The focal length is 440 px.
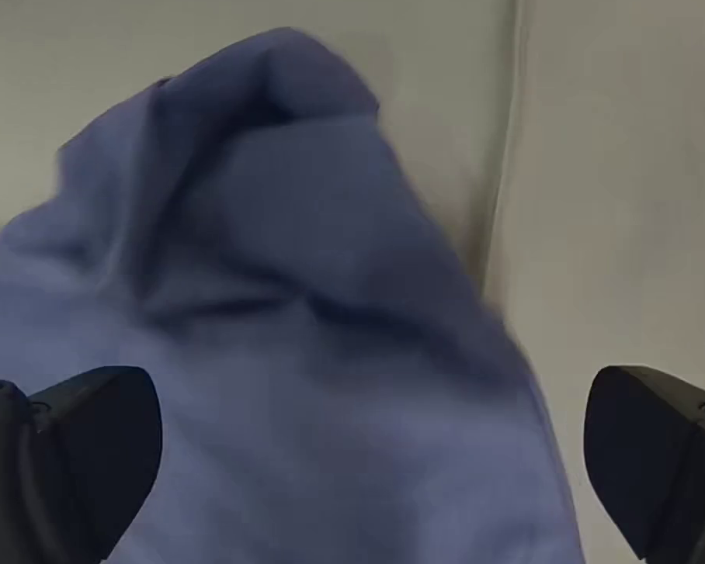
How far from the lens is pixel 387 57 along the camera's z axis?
18.8 centimetres

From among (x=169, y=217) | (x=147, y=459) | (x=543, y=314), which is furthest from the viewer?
(x=169, y=217)

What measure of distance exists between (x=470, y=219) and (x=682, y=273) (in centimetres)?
9.5

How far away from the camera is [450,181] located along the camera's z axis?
171 millimetres

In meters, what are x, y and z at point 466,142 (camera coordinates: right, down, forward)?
(0.048, -0.057, 0.174)

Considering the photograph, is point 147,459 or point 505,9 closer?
point 147,459

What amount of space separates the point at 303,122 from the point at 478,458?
0.150 metres

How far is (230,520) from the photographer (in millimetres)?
152

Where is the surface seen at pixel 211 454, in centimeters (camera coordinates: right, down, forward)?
(-5.3, 6.7, 15.8)

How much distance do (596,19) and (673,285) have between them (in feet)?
0.478

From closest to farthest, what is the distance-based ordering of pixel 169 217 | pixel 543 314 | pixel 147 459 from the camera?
pixel 147 459 → pixel 543 314 → pixel 169 217

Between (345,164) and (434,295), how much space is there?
0.062 m

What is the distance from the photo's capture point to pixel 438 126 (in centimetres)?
17.7

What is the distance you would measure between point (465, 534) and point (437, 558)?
1.3cm

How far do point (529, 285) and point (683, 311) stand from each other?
0.229 feet

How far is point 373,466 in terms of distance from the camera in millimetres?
152

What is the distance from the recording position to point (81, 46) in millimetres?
215

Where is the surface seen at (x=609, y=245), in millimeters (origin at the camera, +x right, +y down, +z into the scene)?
(102, -10, 158)

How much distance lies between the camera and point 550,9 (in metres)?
0.185

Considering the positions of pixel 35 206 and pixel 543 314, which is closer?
pixel 543 314

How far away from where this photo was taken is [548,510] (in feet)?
0.460

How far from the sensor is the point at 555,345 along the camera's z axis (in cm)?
15.3

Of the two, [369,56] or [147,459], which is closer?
[147,459]
